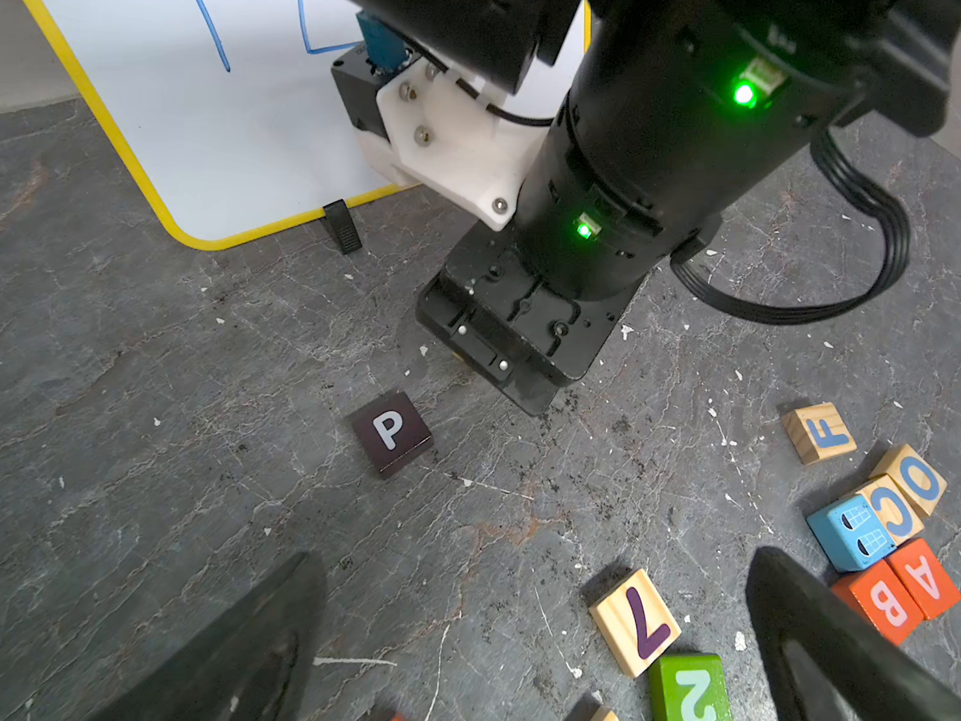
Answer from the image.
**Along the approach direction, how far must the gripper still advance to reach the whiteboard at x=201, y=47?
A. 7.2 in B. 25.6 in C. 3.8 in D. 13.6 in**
A.

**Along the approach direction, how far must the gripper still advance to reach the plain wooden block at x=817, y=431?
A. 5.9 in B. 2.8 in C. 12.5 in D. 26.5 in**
A.

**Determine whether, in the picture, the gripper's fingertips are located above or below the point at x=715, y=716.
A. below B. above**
B.

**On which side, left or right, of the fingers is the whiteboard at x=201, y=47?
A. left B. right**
A.

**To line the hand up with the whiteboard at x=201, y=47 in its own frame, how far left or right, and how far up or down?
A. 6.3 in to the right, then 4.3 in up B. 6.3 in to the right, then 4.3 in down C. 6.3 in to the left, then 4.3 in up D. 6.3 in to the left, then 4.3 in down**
C.

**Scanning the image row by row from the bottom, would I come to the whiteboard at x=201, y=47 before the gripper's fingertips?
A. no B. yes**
A.

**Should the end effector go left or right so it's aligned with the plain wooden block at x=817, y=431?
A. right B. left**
A.

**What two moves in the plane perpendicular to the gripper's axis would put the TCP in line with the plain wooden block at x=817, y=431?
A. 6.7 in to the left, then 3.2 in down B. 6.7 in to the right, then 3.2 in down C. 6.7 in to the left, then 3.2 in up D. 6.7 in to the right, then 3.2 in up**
B.

